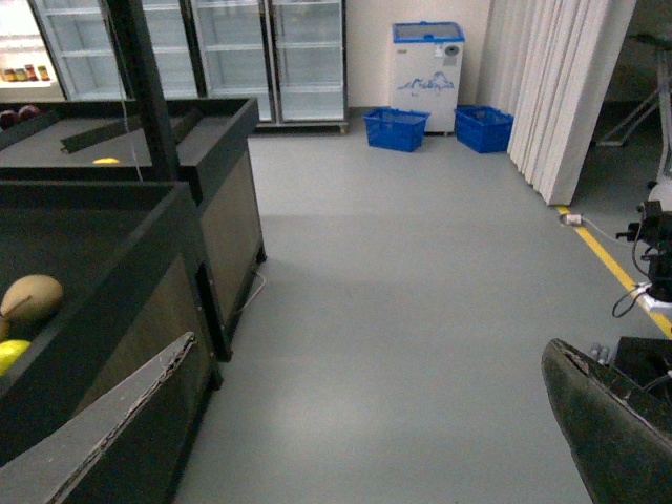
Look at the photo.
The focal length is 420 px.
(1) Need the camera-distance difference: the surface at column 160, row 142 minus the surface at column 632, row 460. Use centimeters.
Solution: Approx. 92.1 cm.
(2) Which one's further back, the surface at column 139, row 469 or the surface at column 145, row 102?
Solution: The surface at column 145, row 102.
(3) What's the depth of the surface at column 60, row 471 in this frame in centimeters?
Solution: Approx. 6.0 cm.
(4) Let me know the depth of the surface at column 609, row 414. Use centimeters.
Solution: Approx. 7.8 cm.
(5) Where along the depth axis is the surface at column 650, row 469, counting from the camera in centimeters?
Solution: Approx. 7.0 cm.
